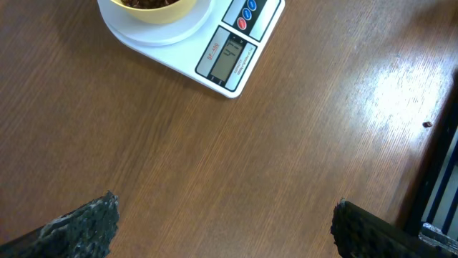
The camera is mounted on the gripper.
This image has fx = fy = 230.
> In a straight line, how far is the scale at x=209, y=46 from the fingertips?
Approx. 235 millimeters.
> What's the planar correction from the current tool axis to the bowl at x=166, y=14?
65 millimeters to the left / 73 millimeters up.
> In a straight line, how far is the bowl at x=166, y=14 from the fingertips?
Approx. 219 millimeters.
